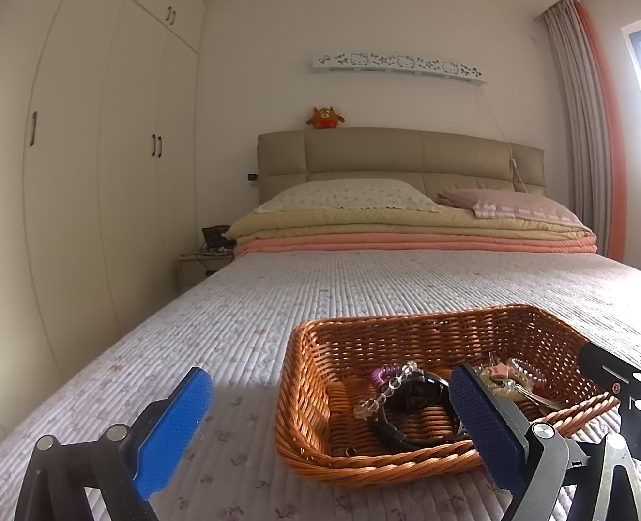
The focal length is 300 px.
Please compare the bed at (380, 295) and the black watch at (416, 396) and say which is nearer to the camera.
black watch
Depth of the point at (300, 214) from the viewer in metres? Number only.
1.13
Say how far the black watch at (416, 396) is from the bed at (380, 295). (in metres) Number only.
0.38
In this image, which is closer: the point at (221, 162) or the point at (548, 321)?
point at (548, 321)
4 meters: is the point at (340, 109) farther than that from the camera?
No
